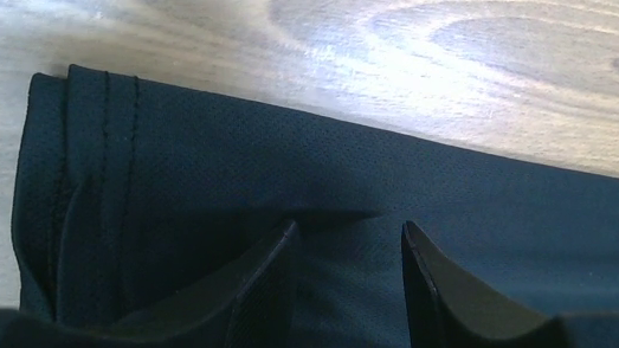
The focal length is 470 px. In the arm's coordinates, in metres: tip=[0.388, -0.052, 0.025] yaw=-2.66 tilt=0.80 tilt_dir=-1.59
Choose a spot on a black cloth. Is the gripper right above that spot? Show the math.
Black cloth: pixel (188, 174)
Going straight down, the gripper lands at: (331, 221)
Offset right in the image ~ -0.045 m
Offset up in the image ~ 0.021 m
Image right, in the arm's axes = (cos(yaw), sin(yaw)) = (cos(-2.66), sin(-2.66)) = (-0.886, -0.463)
Image up, in the arm's axes = (-sin(yaw), cos(yaw)) = (0.463, -0.886)
Move = offset right * image right + offset up * image up = -0.045 * (-0.886, -0.463) + 0.021 * (0.463, -0.886) = (0.050, 0.002) m
New position = tip + move = (0.388, -0.052) + (0.050, 0.002) = (0.438, -0.050) m
Length of the move = sqrt(0.050**2 + 0.002**2) = 0.050 m
Lined up (within 0.02 m)? 0.050 >= 0.02, so no
